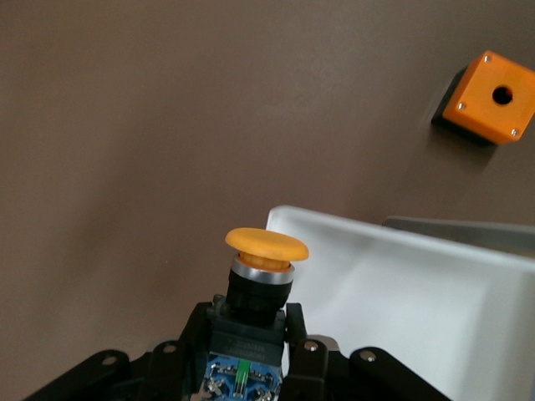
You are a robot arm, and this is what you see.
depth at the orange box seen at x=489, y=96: 34.9 cm
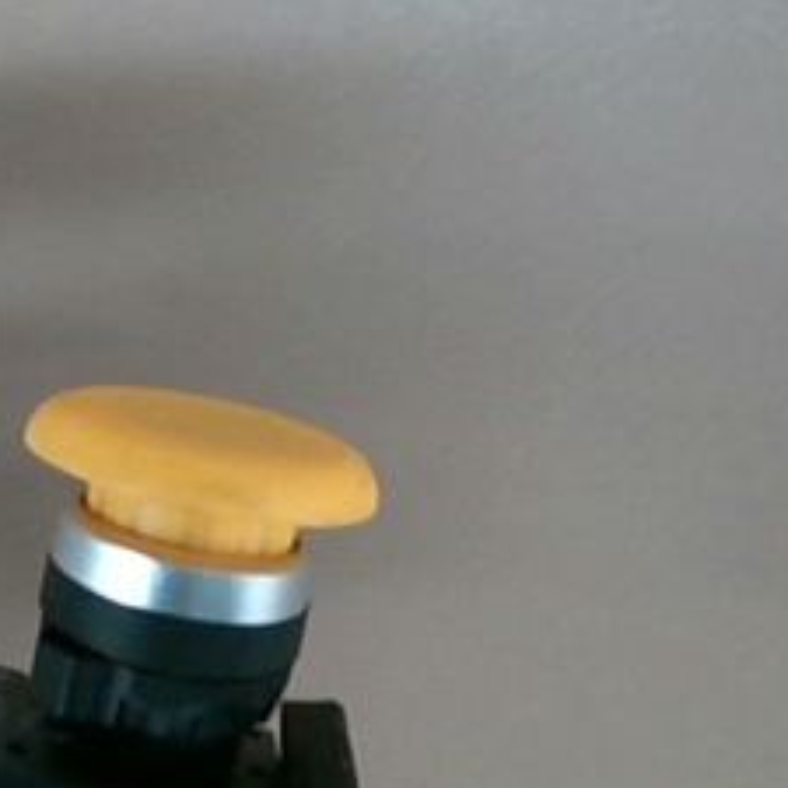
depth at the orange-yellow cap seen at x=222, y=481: 14.2 cm
